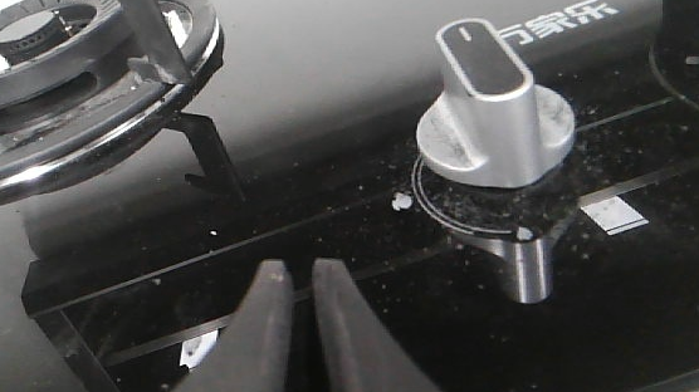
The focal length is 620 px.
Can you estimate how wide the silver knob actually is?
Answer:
The silver knob: about 3.9 centimetres.
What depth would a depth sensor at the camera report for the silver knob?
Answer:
Close to 15.6 centimetres.
